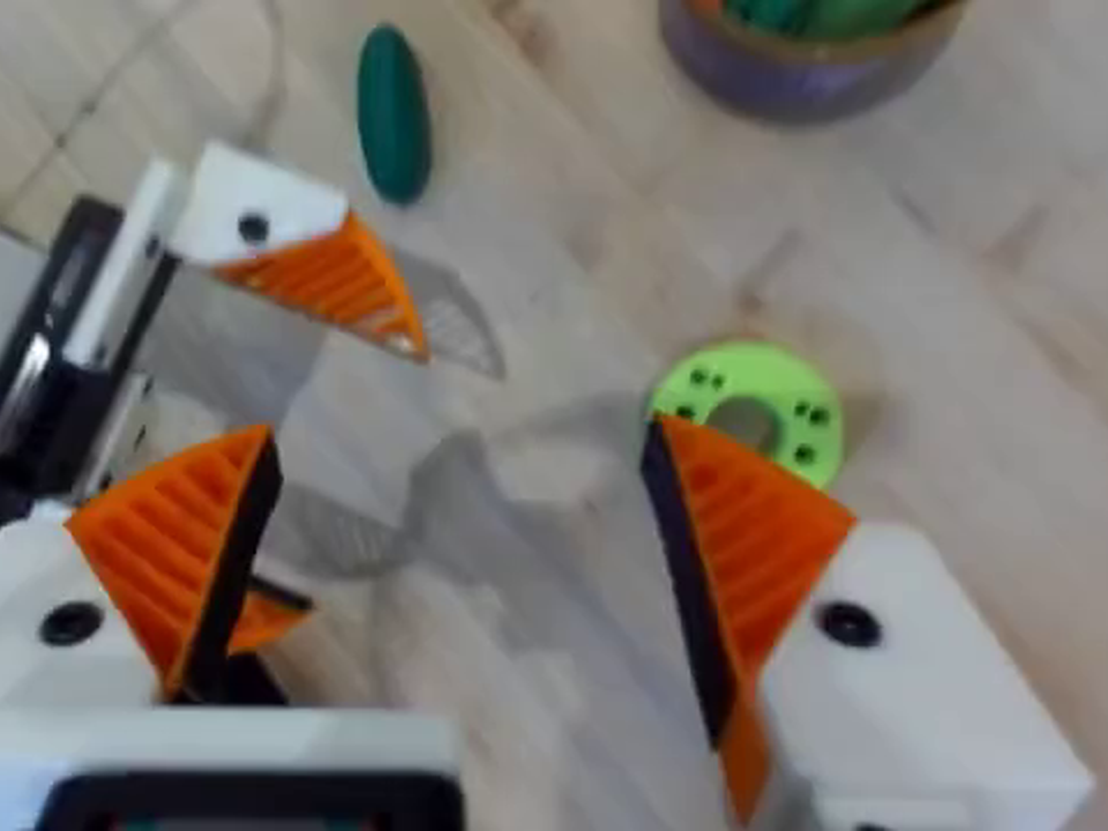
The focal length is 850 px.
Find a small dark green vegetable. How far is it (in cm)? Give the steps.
Position in the image: (393, 109)
Endpoints: (358, 114), (428, 114)
Size in the image = 428 − 358 = 70 px
True size ≈ 3.5 cm
Distance from the camera = focal length × true size ÷ size in the image = 850 × 3.5 ÷ 70 = 42.5 cm
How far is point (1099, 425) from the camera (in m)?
0.393
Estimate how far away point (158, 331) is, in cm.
47.4
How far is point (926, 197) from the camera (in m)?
0.405
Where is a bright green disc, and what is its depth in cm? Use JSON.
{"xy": [746, 414], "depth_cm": 41.4}
